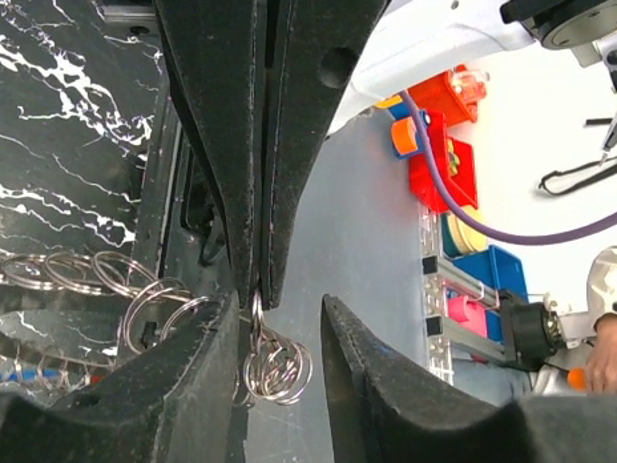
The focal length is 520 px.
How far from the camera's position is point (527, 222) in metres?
2.47

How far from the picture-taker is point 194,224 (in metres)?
0.53

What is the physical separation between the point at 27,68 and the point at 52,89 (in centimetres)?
2.5

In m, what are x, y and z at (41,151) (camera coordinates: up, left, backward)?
(0.067, 0.224, -0.426)

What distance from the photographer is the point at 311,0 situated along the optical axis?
99 millimetres

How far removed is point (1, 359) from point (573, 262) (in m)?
2.40

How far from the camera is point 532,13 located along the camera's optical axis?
34.5cm

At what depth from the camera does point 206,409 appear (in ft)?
0.29

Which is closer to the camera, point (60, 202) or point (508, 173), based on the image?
point (60, 202)

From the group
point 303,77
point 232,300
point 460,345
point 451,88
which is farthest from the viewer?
point 451,88

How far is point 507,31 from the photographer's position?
1.201 feet

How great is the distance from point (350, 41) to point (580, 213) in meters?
2.56

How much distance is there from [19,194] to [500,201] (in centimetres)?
246.7

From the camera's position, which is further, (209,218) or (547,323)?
(547,323)

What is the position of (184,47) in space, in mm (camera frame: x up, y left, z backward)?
(37, 25, -104)

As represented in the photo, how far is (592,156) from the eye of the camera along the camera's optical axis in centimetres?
241.4

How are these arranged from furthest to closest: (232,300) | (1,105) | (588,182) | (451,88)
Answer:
(451,88)
(588,182)
(1,105)
(232,300)

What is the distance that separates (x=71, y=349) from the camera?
40.2 cm

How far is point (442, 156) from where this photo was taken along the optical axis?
0.91 metres

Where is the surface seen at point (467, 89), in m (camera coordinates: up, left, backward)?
(0.712, -0.799, -2.668)

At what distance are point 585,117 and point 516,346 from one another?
1.84 m

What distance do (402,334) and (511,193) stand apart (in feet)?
6.47
